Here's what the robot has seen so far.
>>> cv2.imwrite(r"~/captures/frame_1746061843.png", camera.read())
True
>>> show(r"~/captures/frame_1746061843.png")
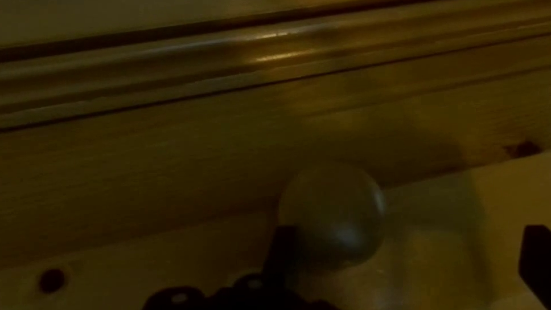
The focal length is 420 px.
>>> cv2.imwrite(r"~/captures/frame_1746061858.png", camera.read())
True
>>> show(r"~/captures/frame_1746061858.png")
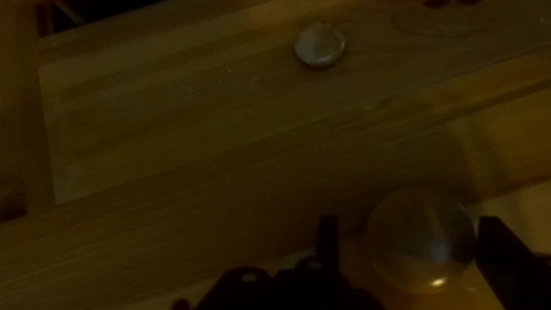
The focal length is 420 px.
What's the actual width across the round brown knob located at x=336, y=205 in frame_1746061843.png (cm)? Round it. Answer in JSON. {"answer_cm": 4}
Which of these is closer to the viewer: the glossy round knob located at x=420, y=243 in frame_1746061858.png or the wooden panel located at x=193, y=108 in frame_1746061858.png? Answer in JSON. {"answer": "glossy round knob"}
